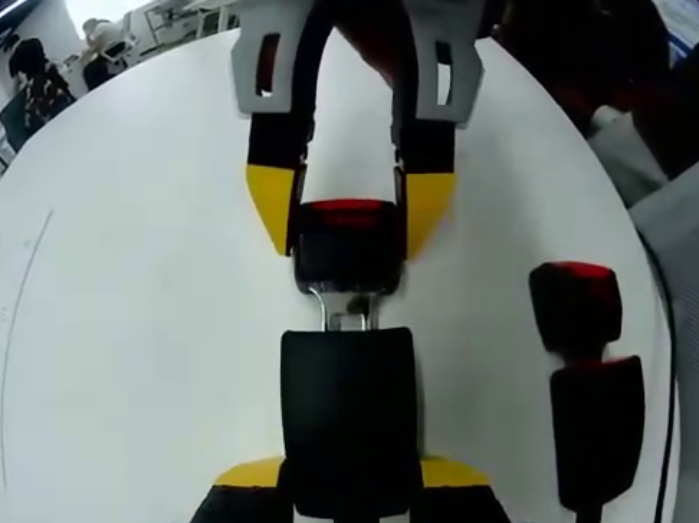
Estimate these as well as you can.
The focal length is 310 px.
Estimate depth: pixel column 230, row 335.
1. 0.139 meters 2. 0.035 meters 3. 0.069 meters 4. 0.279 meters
1. 0.139 meters
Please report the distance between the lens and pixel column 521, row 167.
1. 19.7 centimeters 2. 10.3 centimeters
1. 19.7 centimeters
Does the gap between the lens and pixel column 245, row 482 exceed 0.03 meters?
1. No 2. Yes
2. Yes
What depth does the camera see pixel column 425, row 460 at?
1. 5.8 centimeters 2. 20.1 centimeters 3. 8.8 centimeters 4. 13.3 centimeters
3. 8.8 centimeters
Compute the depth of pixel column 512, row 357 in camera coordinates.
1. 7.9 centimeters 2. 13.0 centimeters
2. 13.0 centimeters
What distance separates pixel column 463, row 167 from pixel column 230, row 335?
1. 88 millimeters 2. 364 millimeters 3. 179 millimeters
3. 179 millimeters
